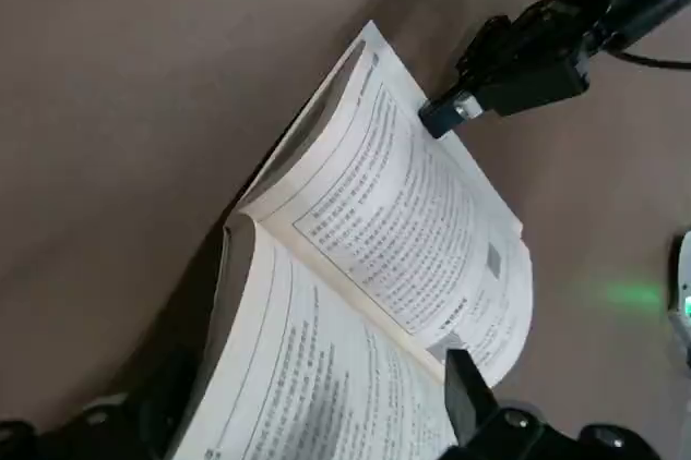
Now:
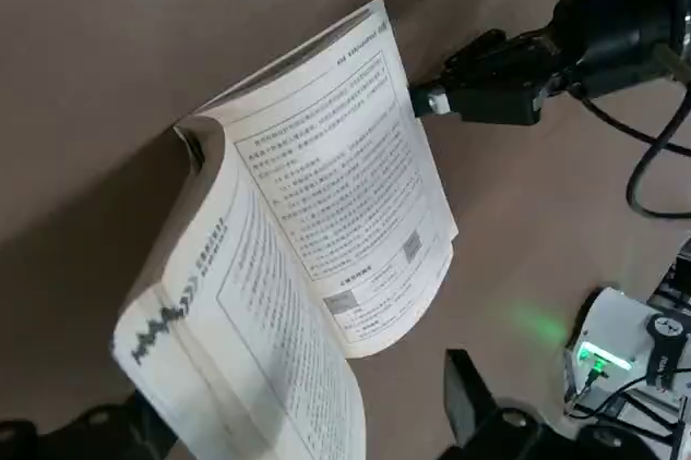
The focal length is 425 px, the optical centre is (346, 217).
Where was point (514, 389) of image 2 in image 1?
[636, 372]
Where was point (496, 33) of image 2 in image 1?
[496, 20]
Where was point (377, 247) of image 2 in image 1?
[463, 276]
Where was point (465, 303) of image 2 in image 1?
[558, 300]
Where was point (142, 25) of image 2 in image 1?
[163, 135]
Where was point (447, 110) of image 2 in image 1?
[479, 112]
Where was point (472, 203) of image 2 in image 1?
[528, 195]
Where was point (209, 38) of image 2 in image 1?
[230, 125]
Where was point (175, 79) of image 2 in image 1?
[210, 177]
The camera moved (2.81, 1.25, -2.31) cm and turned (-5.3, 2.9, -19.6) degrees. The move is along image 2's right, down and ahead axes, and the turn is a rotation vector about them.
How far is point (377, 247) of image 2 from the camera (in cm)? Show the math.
In image 1: (463, 276)
Lens distortion: small
With the camera's turn undone = (463, 276) rotated by (5.3, -2.9, 19.6) degrees = (420, 268)
Parallax in x = 420 - 377 = 43 px
Pixels from centre = 420 - 346 = 74 px
Depth = (focal length * move right - pixels from centre * move ahead) / parallax = (425 * 2.81 - 74 * (-2.31)) / 43 = (1194.25 - (-170.94)) / 43 = 1365.19 / 43 = 31.7 cm
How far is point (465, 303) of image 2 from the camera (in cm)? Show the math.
In image 1: (558, 300)
Lens distortion: small
With the camera's turn undone = (558, 300) rotated by (5.3, -2.9, 19.6) degrees = (497, 319)
Parallax in x = 497 - 465 = 32 px
Pixels from centre = 497 - 346 = 151 px
Depth = (focal length * move right - pixels from centre * move ahead) / parallax = (425 * 2.81 - 151 * (-2.31)) / 32 = (1194.25 - (-348.81)) / 32 = 1543.06 / 32 = 48.2 cm
